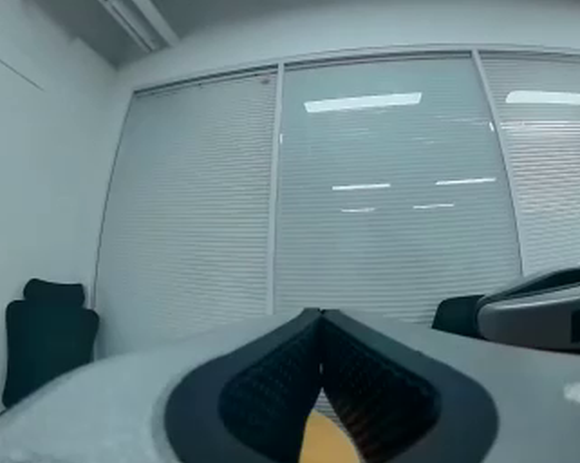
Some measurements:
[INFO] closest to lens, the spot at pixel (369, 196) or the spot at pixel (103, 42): The spot at pixel (369, 196)
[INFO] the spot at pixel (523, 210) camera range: 966 millimetres
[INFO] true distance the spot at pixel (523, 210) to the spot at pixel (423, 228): 478 millimetres
